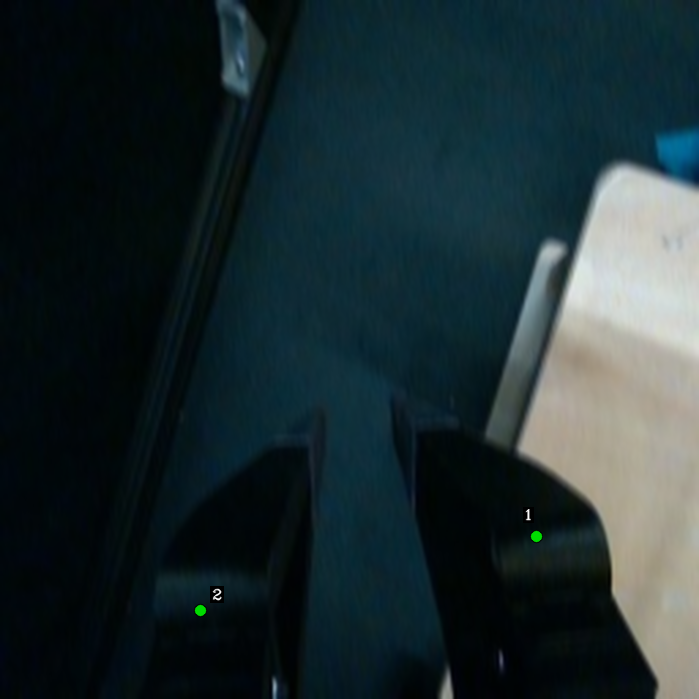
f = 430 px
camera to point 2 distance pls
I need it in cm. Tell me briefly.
Judging by eye, point 2 is 6.9 centimeters from the camera.

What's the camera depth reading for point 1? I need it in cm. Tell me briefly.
Point 1 sits 7.2 centimeters from the camera.

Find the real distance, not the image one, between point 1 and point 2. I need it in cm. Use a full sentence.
Measured in 3D, the distance from point 1 to point 2 is 5.6 centimeters.

